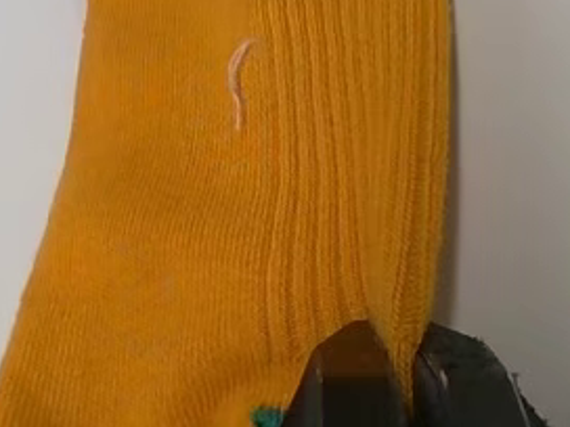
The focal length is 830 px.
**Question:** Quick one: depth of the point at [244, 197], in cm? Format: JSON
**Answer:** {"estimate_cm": 11.4}

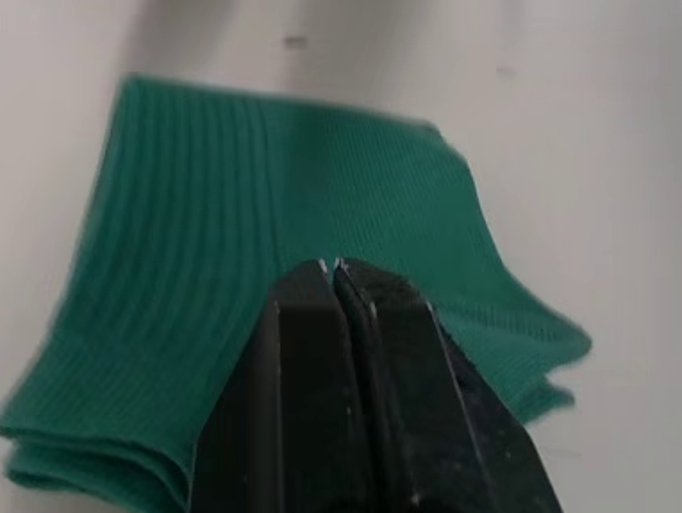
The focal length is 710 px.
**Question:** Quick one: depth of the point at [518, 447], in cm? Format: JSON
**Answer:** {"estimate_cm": 6.7}

